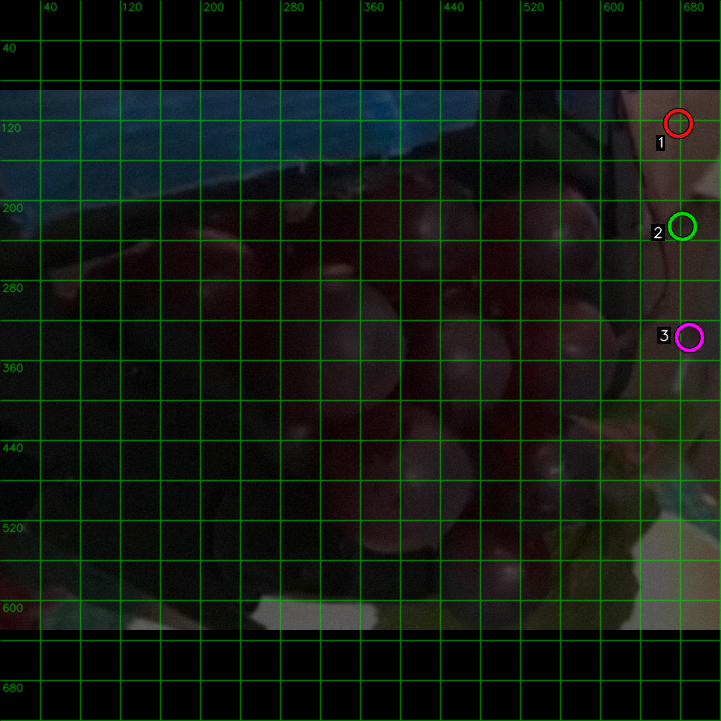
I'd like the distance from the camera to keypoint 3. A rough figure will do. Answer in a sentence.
Looking through the camera, keypoint 3 is about 117 centimeters away.
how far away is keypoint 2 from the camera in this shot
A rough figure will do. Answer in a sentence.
Keypoint 2 is at a depth of 261 centimeters.
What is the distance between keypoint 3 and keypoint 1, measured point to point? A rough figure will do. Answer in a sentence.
The direct distance between keypoint 3 and keypoint 1 works out to 138 centimeters.
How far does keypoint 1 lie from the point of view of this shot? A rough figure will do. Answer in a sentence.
The distance from the camera to keypoint 1 is 231 centimeters.
